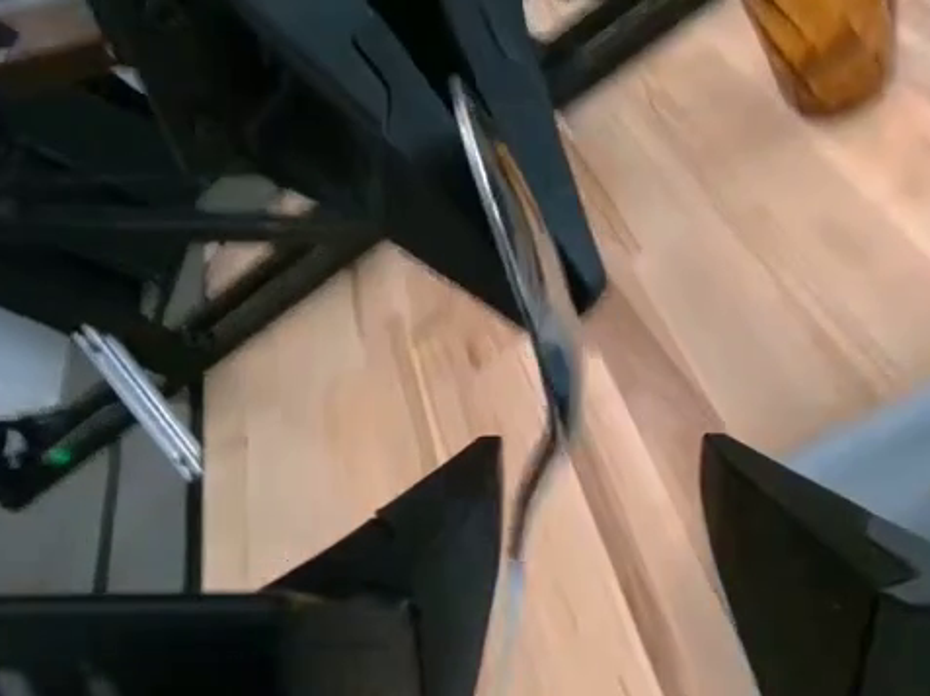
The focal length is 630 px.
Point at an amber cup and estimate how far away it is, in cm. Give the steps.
Pixel: (825, 47)
Edge pixels: (769, 59), (891, 59)
Apparent span = 891 − 769 = 122 px
Real span ≈ 6.9 cm
Depth = focal length × real span / apparent span = 630 × 6.9 / 122 = 35.6 cm
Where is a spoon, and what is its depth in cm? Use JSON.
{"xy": [523, 273], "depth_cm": 9.0}
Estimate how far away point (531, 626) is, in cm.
34.0
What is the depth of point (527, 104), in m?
0.099
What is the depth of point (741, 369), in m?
0.347
